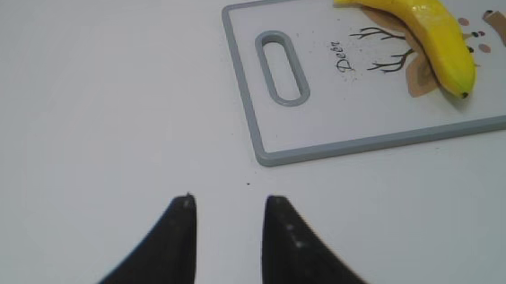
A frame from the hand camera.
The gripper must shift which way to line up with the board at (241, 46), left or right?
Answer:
Right
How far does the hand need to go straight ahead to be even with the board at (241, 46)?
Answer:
38.3 centimetres
